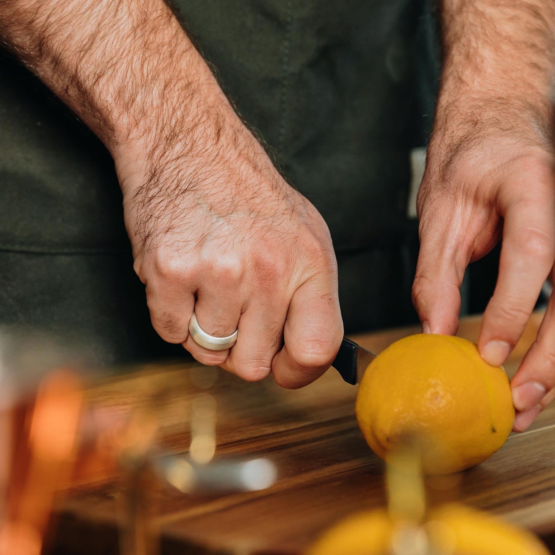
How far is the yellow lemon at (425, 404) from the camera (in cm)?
70.4
